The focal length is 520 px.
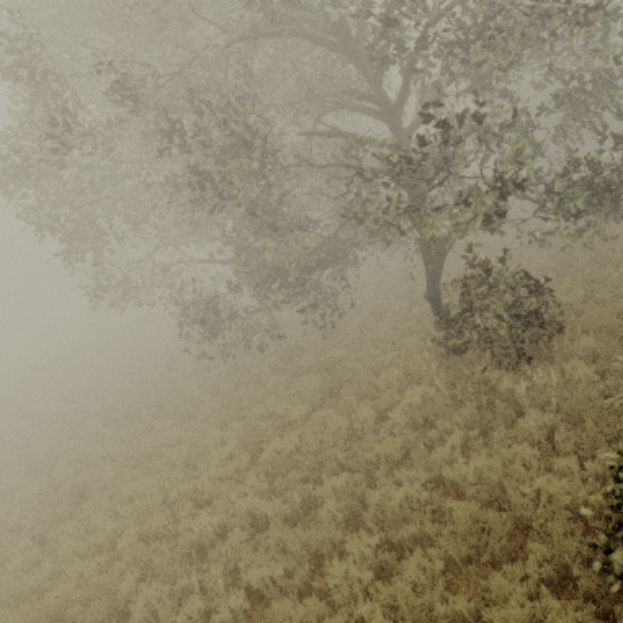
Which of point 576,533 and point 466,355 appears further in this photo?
point 466,355

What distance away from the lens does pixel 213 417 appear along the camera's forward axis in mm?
13983

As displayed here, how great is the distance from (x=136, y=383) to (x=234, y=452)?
10.8 meters

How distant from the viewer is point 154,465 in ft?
42.0

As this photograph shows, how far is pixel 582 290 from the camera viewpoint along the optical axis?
12.7 m

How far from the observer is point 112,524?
10813 mm

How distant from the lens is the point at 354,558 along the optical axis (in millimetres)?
7430

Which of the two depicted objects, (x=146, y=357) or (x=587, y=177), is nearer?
(x=587, y=177)

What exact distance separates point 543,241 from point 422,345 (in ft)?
12.7

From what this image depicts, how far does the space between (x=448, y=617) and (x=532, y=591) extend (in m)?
1.13

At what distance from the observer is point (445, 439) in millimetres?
9467

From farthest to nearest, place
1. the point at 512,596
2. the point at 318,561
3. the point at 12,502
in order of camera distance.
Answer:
the point at 12,502, the point at 318,561, the point at 512,596

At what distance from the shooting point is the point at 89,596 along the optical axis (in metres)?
8.68

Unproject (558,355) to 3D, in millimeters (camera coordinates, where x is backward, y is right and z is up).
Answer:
(-10541, 5009, -871)

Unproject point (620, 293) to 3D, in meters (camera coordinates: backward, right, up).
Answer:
(-11.84, 7.12, 0.44)

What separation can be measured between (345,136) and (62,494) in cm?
1094

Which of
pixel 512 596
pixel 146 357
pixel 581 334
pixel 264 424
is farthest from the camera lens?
pixel 146 357

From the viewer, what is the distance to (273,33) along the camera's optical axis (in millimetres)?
11865

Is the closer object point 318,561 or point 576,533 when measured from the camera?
point 576,533

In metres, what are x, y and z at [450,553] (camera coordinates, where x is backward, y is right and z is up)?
(-6.86, 1.79, -3.07)

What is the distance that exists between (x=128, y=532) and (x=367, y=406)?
5.01 meters

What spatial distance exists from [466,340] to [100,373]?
746 inches

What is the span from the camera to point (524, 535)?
703 cm
